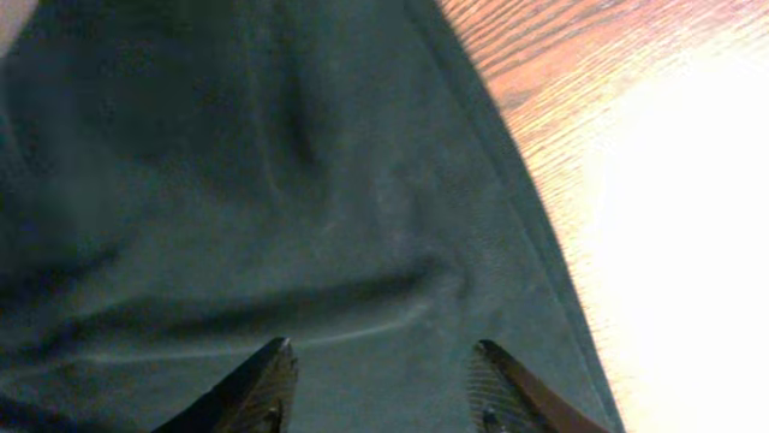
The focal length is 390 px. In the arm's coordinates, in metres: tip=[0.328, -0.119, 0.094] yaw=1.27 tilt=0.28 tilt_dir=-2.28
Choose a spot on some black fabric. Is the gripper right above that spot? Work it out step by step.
Black fabric: pixel (268, 187)
Going straight down, the gripper lands at: (436, 221)
Offset right in the picture ≈ -0.091 m
Offset up in the picture ≈ 0.011 m
Picture right, in the arm's axes = (cos(yaw), sin(yaw)) = (cos(1.27), sin(1.27)) = (0.296, 0.955)
Picture up, in the arm's axes = (-sin(yaw), cos(yaw)) = (-0.955, 0.296)
Move = offset right × picture right + offset up × picture up = -0.091 × (0.296, 0.955) + 0.011 × (-0.955, 0.296) = (-0.037, -0.084) m
New position = tip + move = (0.328, -0.119) + (-0.037, -0.084) = (0.291, -0.203) m
Length of the move = √((-0.037)² + (-0.084)²) = 0.092 m
Lined up (within 0.02 m)? 0.092 ≥ 0.02, so no
